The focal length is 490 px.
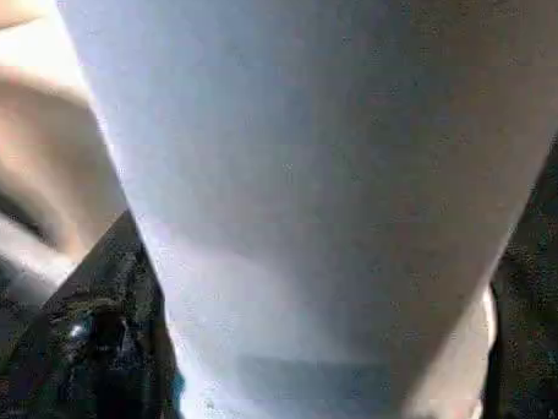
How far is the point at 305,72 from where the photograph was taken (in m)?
0.039

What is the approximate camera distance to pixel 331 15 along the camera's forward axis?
1.42 inches

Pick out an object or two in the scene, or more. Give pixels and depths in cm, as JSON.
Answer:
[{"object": "leg", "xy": [321, 135], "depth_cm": 4.3}]

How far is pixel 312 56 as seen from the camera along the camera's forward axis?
0.038m

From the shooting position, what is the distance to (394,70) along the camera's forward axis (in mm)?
39

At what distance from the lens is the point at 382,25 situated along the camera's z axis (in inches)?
1.44

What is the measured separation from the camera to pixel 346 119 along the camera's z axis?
42 millimetres

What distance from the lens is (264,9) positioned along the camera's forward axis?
0.036 meters

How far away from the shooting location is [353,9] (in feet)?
0.118
